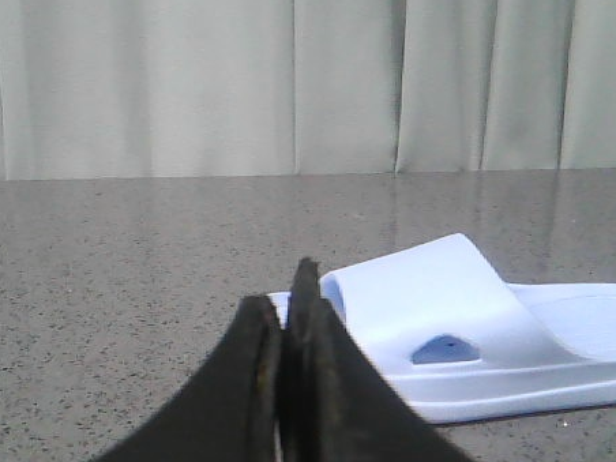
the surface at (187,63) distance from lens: 70 centimetres
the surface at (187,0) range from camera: 68 centimetres
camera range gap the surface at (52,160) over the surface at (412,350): 41 centimetres
